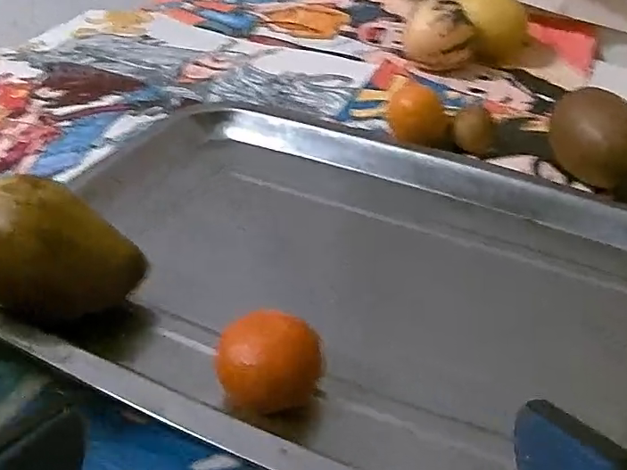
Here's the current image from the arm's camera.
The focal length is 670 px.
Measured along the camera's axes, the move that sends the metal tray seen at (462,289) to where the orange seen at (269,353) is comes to 7.6 centimetres to the left, 1.5 centimetres down and 6.7 centimetres back.
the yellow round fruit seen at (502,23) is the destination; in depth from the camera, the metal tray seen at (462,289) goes farther
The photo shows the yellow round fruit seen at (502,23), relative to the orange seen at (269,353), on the right.
